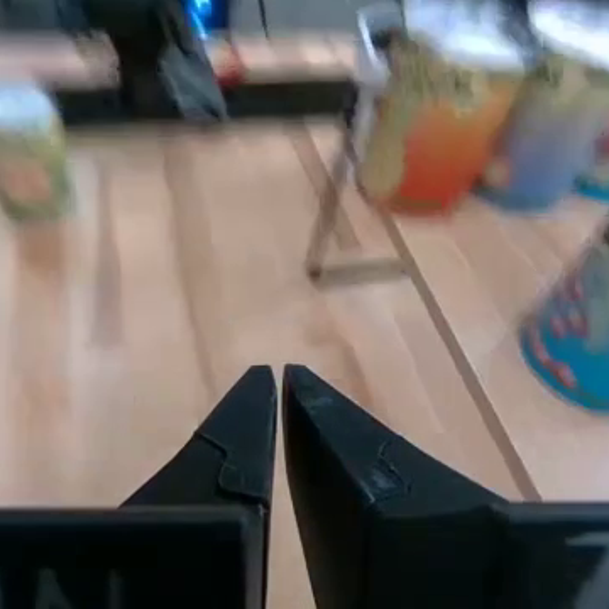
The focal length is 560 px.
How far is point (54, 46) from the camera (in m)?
0.686
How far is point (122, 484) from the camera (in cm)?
35.8
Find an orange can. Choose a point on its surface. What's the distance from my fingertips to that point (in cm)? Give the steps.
Where the fingertips would meet: pixel (289, 398), depth ≈ 10.9 cm
Orange can: pixel (462, 60), depth ≈ 24.7 cm
Forward = object depth - fingertip depth = 24.7 - 10.9 = 13.8 cm
Right of the fingertips ≈ 9.1 cm
Down from the fingertips ≈ -12.8 cm
Distance = √(forward² + right² + down²) = √(13.8² + 9.1² + (-12.8)²) = 20.9 cm
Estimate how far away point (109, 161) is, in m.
0.558
